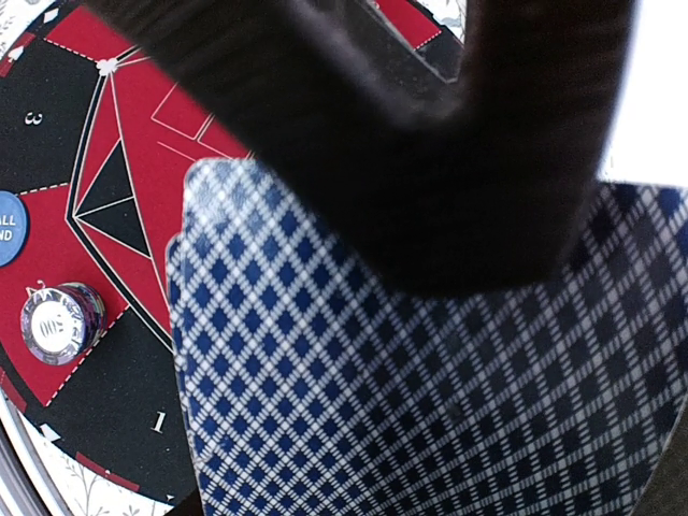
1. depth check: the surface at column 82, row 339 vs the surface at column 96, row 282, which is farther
the surface at column 96, row 282
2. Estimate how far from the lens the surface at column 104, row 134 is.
19.3 cm
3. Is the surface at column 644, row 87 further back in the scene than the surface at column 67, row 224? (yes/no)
yes
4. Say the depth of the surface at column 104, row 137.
19.2 cm
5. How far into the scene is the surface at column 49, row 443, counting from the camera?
15.3 cm
